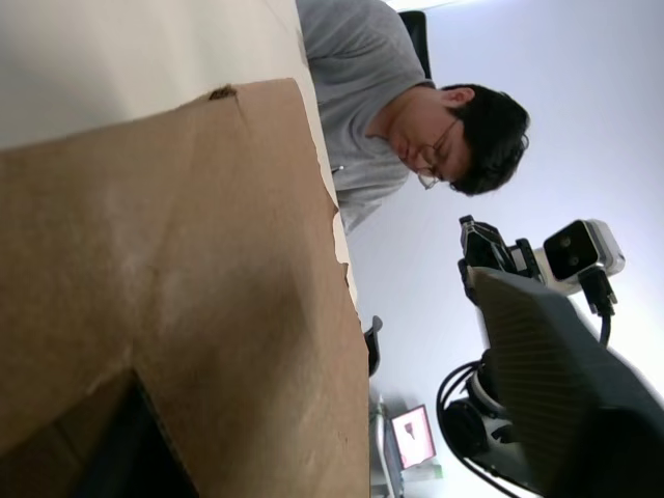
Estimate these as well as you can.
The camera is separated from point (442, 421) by 49.1 cm.
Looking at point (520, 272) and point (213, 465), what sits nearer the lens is point (213, 465).
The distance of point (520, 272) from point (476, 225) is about 6.0 cm.
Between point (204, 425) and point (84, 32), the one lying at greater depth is point (84, 32).
